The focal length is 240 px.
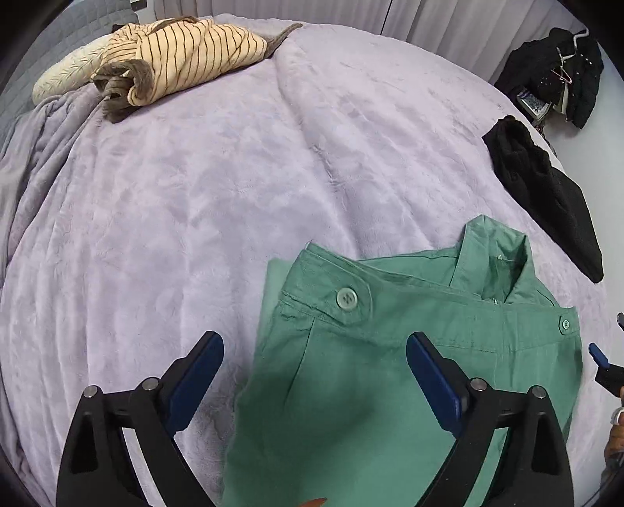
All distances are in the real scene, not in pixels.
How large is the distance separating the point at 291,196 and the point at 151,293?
0.176 metres

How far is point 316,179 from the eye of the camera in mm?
260

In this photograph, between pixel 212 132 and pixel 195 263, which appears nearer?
pixel 195 263

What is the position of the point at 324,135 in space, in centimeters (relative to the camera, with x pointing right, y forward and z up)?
(1.6, 27.5, 16.7)

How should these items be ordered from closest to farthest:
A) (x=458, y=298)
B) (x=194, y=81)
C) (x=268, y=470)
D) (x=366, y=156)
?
1. (x=268, y=470)
2. (x=458, y=298)
3. (x=366, y=156)
4. (x=194, y=81)

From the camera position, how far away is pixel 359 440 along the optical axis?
0.160 m

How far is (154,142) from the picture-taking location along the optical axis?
282 mm

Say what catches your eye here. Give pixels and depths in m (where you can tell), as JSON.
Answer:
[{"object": "striped yellow garment", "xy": [187, 59]}, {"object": "lilac blanket", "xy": [195, 195], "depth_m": 0.241}, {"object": "green buttoned garment", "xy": [390, 374], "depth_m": 0.181}, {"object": "black garment", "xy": [546, 195]}]

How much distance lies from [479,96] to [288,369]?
36.48 inches

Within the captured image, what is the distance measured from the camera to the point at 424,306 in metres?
0.200

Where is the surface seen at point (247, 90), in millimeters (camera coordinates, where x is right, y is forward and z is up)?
(-116, 338, 314)

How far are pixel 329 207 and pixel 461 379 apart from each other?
20.8 cm

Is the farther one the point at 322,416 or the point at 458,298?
the point at 458,298

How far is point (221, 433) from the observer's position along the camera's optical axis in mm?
158

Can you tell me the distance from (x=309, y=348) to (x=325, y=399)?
45mm

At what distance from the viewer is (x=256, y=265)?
214 millimetres

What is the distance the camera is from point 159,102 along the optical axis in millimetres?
330

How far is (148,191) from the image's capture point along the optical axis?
0.246 m
